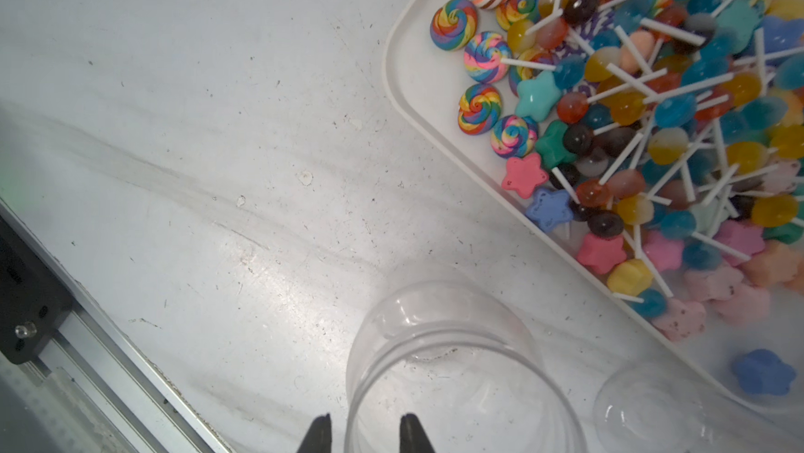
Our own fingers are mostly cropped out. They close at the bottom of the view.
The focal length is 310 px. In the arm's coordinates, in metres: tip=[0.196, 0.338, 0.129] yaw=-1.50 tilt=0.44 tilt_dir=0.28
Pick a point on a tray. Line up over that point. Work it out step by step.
Tray: at (427, 80)
Going straight down, the gripper lands at: (382, 333)
Gap right in the picture ≈ 0.027 m
Gap up in the picture ≈ 0.148 m
Picture right, in the arm's axes = (cos(yaw), sin(yaw)) = (cos(-1.50), sin(-1.50)) = (0.071, -0.997)
Picture up, in the arm's axes = (-sin(yaw), cos(yaw)) = (0.997, 0.071)
Move = gap right × picture right + gap up × picture up = 0.027 × (0.071, -0.997) + 0.148 × (0.997, 0.071) = (0.149, -0.016) m
Goal = tip + move = (0.196, 0.338) + (0.149, -0.016) = (0.345, 0.322) m
Distance to move = √(0.149² + (-0.016)²) = 0.150 m
Lined up before the move (within 0.02 m)? 0.150 ≥ 0.02, so no
